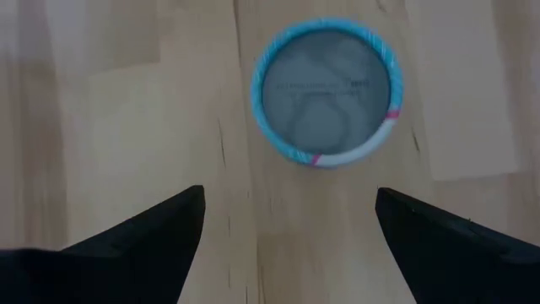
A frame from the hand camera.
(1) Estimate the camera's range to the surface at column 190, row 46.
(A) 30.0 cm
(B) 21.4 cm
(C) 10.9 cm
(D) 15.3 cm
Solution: (D) 15.3 cm
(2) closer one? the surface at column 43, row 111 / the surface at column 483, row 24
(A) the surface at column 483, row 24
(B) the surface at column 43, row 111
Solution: (A) the surface at column 483, row 24
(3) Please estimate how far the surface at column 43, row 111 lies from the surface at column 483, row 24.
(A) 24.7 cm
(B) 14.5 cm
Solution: (A) 24.7 cm
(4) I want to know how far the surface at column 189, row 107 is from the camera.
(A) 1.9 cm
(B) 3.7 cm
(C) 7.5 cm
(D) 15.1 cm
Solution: (D) 15.1 cm
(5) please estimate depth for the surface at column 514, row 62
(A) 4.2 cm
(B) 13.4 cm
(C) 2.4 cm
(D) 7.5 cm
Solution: (B) 13.4 cm
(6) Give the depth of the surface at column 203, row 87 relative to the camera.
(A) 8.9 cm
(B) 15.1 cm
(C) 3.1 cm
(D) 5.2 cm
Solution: (B) 15.1 cm
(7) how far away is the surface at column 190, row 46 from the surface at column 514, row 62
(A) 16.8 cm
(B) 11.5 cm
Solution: (A) 16.8 cm
